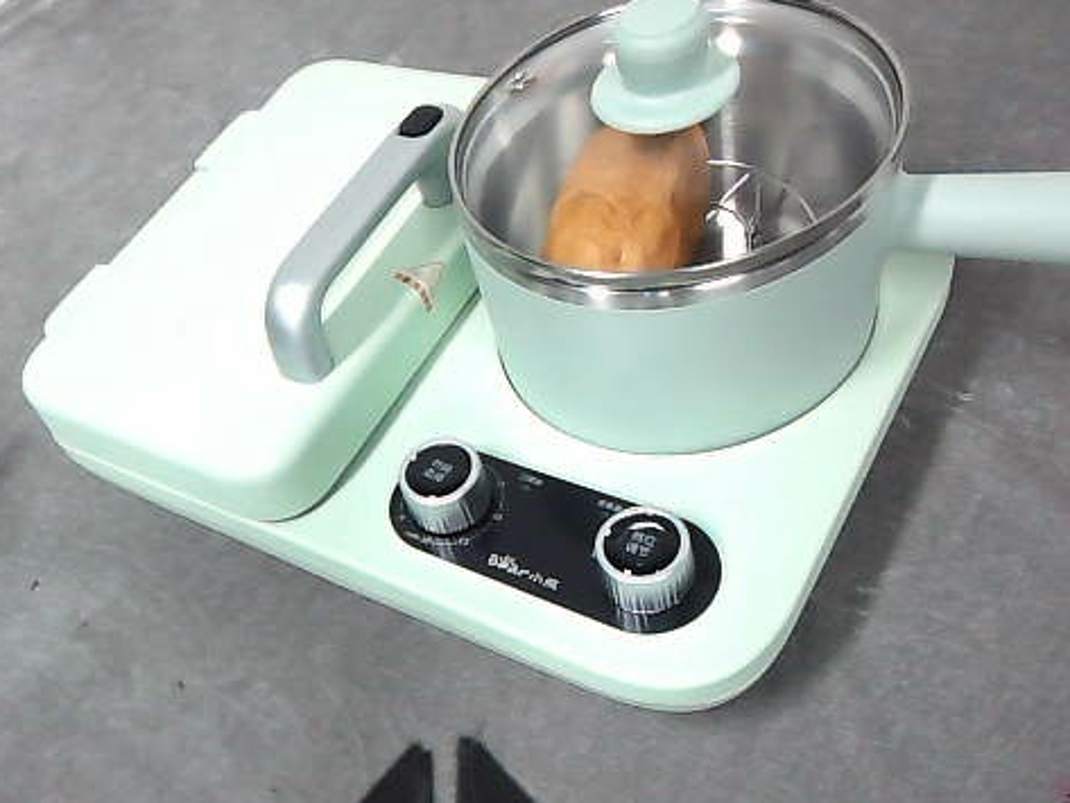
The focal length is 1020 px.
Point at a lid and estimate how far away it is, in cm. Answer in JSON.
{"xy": [806, 139], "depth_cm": 39.0}
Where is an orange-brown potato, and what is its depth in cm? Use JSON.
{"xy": [630, 209], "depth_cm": 35.6}
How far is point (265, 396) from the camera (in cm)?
41.7
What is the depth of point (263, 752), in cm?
42.9
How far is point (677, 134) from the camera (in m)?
0.361
